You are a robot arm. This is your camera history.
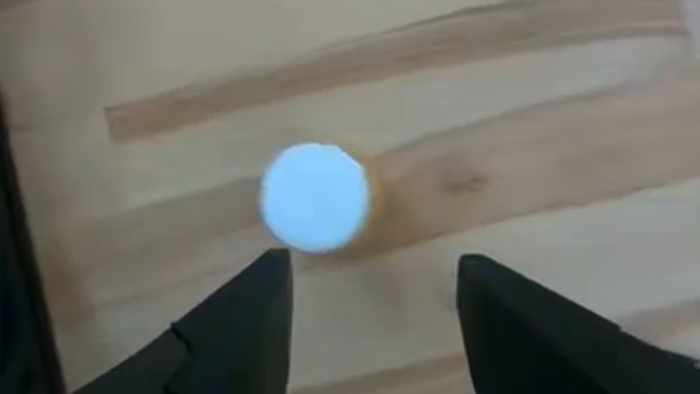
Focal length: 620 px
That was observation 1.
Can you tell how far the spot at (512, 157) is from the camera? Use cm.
24.7 cm
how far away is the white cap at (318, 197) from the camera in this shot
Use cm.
15.3 cm
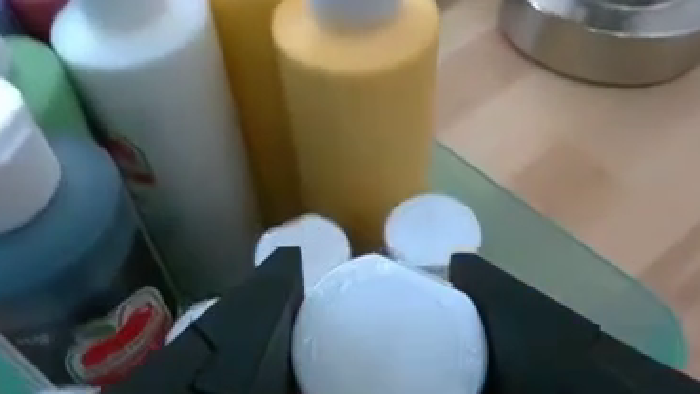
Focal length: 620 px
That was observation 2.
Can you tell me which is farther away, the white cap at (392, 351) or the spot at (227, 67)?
the spot at (227, 67)
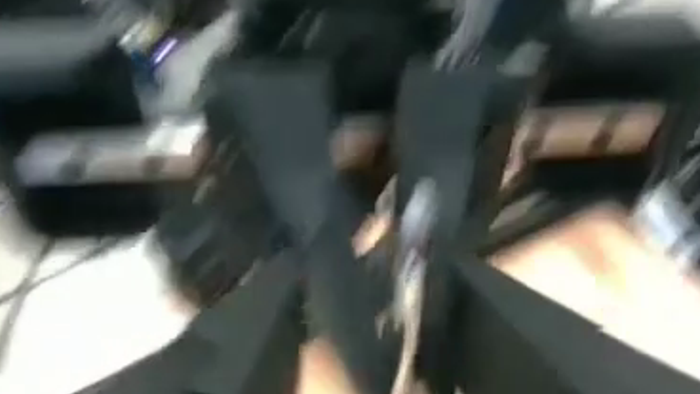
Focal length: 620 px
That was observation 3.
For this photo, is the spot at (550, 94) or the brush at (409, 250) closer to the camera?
the brush at (409, 250)
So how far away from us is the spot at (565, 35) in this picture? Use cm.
16.2 cm
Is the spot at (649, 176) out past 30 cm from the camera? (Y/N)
N
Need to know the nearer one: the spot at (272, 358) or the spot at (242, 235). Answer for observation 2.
the spot at (272, 358)
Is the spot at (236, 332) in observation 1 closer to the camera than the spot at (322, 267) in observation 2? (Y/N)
Y
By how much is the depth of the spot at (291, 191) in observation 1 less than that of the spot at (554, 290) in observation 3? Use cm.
38.5 cm
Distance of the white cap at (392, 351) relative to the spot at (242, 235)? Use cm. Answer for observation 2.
17.3 cm
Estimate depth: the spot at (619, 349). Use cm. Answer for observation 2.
7.2 cm
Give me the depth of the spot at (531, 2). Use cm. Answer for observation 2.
35.1 cm
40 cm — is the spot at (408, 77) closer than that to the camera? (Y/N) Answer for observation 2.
Y
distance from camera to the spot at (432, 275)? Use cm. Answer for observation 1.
24.8 cm
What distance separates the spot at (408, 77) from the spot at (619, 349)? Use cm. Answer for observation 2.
11.4 cm
